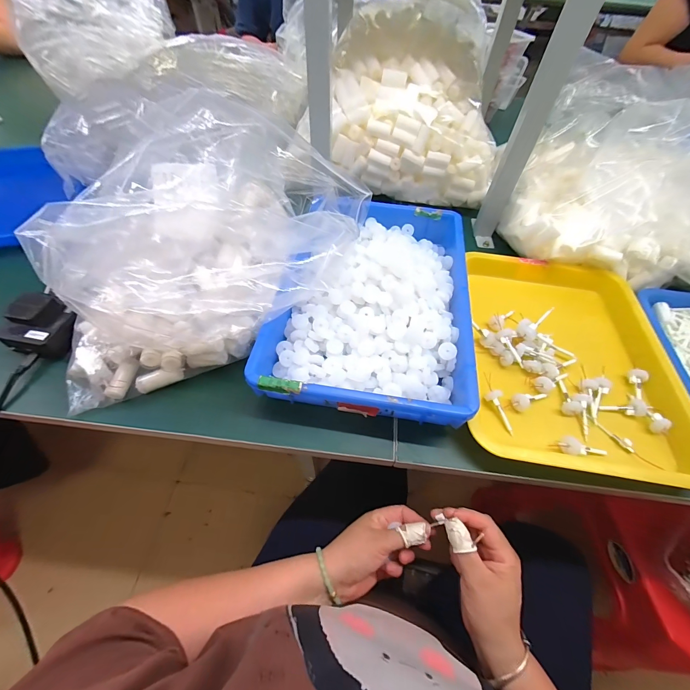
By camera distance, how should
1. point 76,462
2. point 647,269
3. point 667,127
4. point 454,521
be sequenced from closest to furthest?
point 454,521 < point 667,127 < point 647,269 < point 76,462

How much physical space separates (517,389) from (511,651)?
0.860ft

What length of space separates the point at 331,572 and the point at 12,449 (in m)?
0.99

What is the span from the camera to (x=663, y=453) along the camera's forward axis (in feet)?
1.19

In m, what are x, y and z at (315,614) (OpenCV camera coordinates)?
(-0.026, 0.233, 0.275)

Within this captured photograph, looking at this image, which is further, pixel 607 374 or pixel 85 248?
pixel 607 374

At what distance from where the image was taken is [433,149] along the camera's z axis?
537 millimetres

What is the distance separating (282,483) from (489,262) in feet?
2.79

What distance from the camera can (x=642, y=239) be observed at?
471 millimetres

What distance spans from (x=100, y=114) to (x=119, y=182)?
12.51 inches

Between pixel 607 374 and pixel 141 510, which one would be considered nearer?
pixel 607 374

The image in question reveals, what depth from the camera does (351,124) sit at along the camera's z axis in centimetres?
52.1

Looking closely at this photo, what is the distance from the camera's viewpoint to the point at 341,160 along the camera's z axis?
55.4 centimetres

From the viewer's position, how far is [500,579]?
0.31 metres

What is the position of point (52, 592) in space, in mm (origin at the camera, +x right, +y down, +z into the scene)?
(-747, 632, 811)

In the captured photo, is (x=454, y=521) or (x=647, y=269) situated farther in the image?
(x=647, y=269)

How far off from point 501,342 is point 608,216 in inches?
9.84

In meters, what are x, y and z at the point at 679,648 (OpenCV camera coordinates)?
(0.480, 0.434, 0.455)

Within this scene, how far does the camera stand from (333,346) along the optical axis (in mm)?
399

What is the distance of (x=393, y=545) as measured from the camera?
13.80 inches

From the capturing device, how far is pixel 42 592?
80.5cm

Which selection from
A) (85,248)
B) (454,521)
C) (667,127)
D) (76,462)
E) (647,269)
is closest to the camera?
(85,248)

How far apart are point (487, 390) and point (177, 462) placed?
0.97 meters
